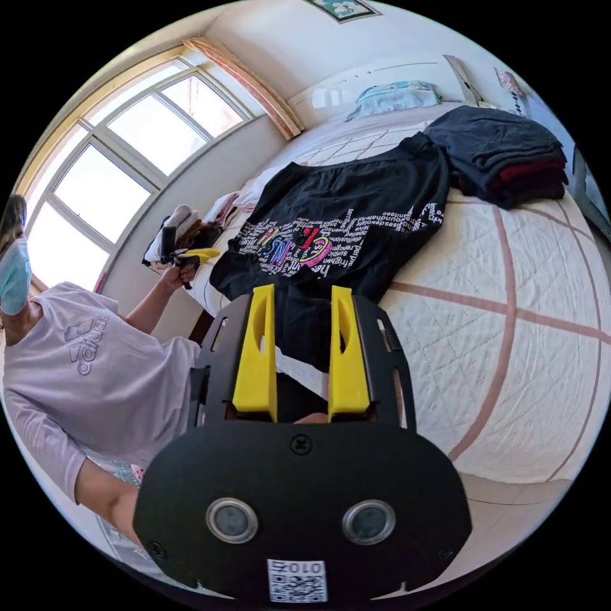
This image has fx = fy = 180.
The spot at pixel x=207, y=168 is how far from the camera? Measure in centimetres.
roughly 111.4 cm
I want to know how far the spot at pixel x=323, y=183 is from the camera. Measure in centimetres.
roughly 44.0 cm
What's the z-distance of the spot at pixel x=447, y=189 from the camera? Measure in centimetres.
roughly 19.6 cm
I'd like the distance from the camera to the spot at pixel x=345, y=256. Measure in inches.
roughly 10.4 in
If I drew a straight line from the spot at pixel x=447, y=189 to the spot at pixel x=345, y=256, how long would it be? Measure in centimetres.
roughly 21.8 cm
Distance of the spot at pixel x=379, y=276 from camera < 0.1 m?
no
